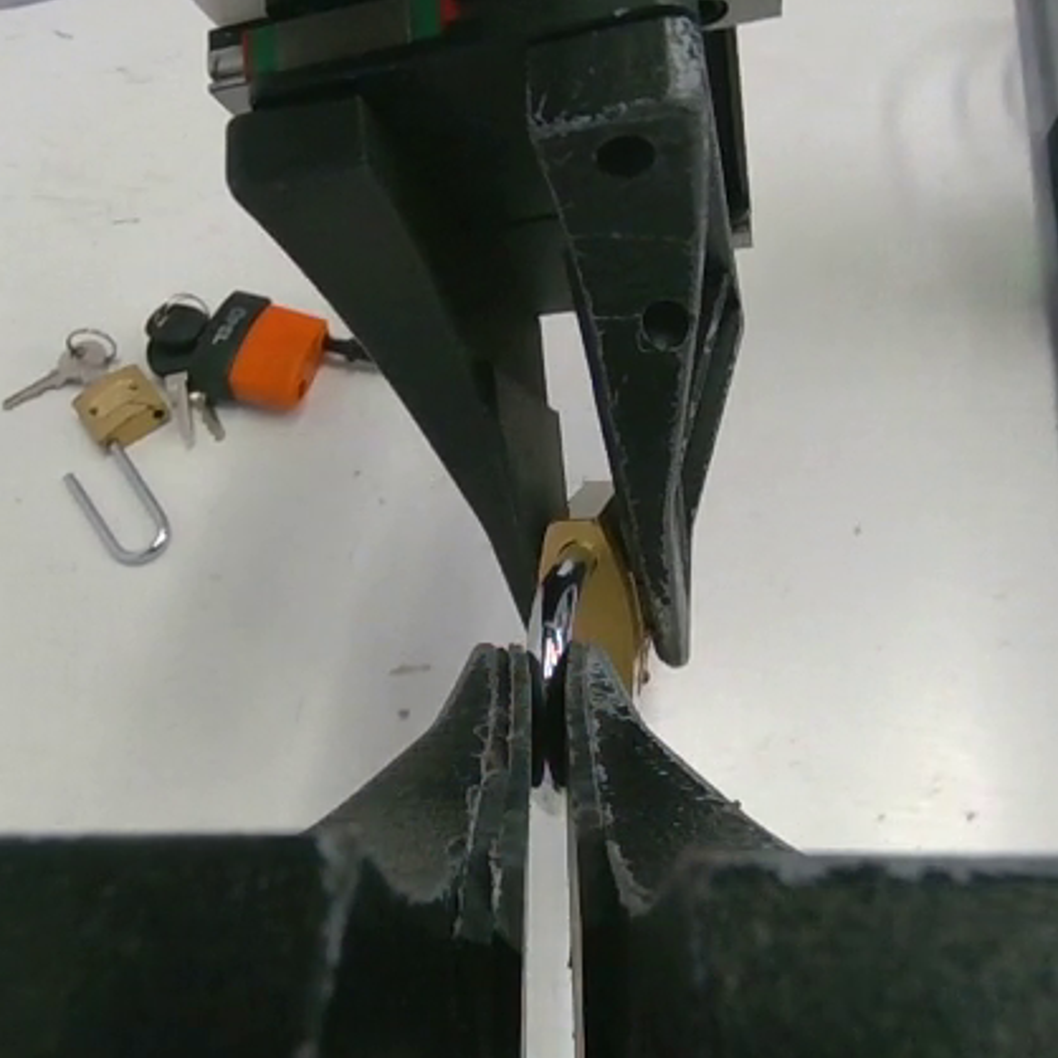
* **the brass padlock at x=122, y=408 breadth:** 3.0 cm
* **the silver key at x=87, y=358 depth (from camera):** 40.9 cm
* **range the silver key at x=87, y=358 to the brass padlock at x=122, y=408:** 3.9 cm
